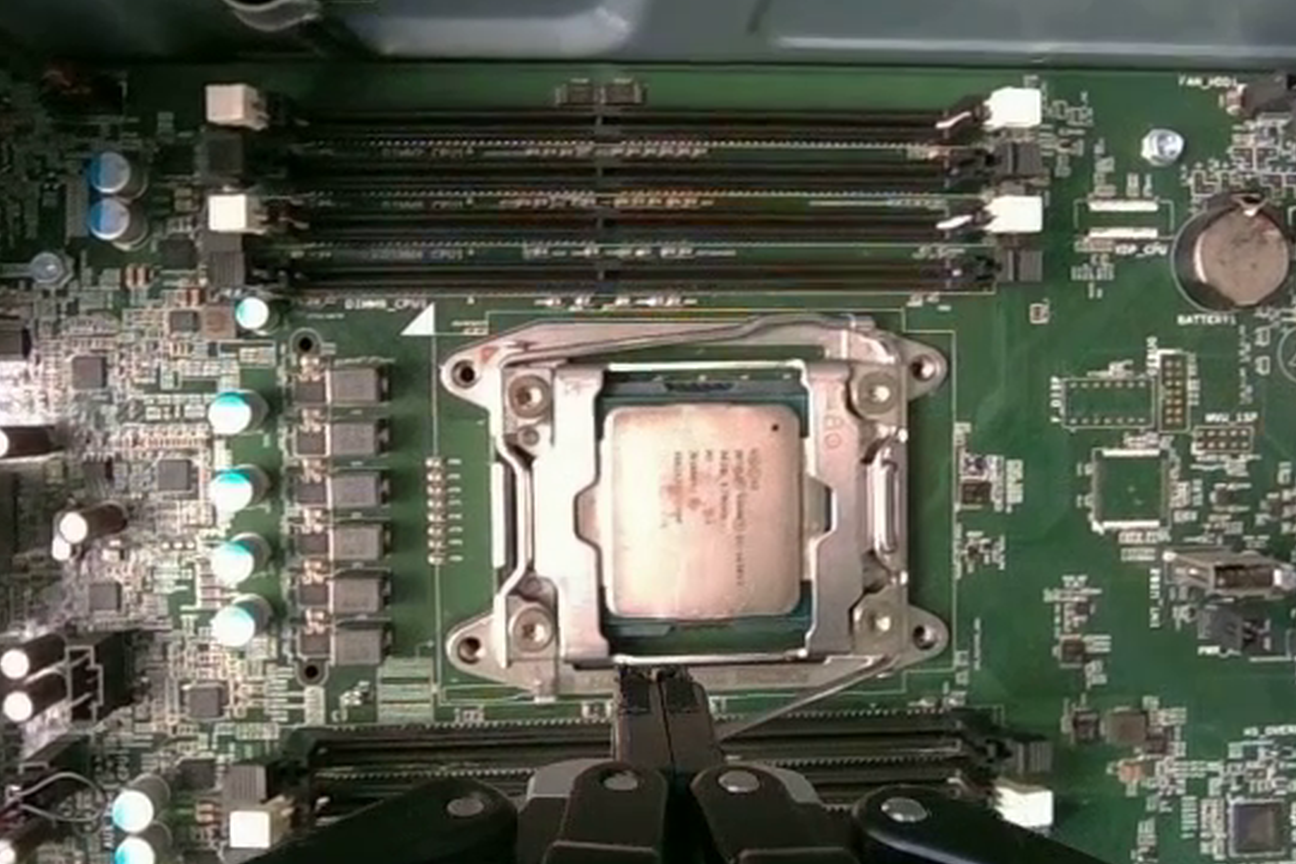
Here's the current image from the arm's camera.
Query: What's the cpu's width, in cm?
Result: 4.2 cm.
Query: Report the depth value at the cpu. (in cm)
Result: 19.0 cm.
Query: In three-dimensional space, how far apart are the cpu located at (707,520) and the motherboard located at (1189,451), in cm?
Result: 10.8 cm.
